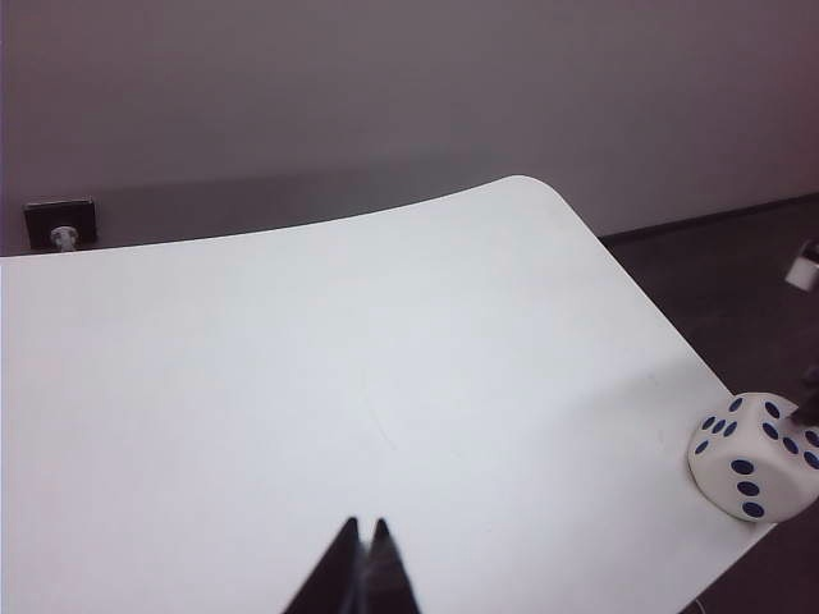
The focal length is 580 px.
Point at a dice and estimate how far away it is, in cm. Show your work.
Position in the image: (754, 456)
Edges: (752, 393), (752, 522)
Size in pixels = 522 - 393 = 129 px
Actual size ≈ 10.8 cm
Distance = focal length × actual size / size in pixels = 580 × 10.8 / 129 = 48.6 cm
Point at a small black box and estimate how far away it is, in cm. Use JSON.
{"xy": [59, 221], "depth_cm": 85.7}
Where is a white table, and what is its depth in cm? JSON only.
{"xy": [321, 385], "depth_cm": 46.1}
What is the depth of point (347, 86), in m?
0.887
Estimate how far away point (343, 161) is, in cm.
101.2
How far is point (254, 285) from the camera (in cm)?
50.0
